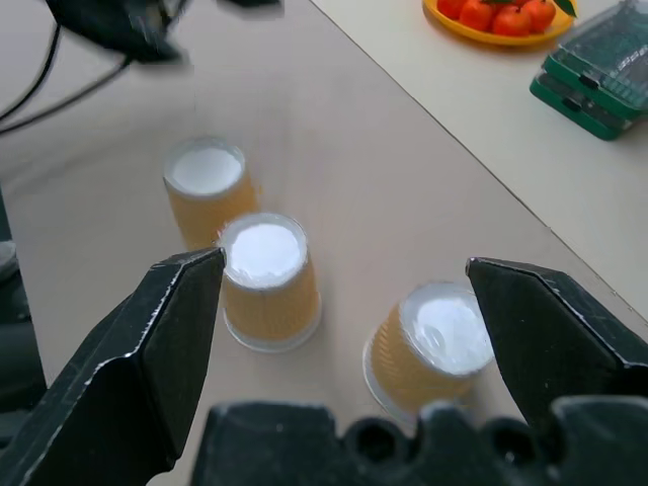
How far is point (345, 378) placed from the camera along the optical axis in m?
0.267

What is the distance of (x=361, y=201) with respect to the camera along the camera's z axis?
0.346 meters

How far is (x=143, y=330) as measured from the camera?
6.1 cm

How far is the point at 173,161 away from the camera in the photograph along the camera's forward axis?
0.259 m

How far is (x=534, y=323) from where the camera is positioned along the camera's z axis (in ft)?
0.249

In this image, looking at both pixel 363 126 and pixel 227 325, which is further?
pixel 363 126

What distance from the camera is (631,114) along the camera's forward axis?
372 millimetres

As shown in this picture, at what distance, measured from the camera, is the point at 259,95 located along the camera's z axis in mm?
413

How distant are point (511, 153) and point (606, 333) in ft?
1.198

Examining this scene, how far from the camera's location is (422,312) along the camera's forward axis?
210 millimetres

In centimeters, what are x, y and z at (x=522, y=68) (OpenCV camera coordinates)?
(23.2, -19.8, 45.9)

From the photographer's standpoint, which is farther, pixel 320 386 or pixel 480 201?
pixel 480 201

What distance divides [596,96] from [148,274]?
45.7 cm

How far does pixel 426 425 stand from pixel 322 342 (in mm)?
232

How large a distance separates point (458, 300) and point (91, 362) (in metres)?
0.189

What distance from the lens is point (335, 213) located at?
33.8 centimetres

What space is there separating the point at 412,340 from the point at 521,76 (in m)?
0.388

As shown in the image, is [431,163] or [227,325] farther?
[431,163]

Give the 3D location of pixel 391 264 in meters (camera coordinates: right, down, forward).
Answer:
(0.055, 0.018, 0.314)

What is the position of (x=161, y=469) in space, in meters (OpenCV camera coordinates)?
(-0.027, 0.039, 0.068)

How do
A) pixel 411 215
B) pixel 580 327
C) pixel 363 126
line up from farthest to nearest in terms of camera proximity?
pixel 363 126
pixel 411 215
pixel 580 327

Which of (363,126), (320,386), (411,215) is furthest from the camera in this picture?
(363,126)

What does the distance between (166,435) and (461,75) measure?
479mm
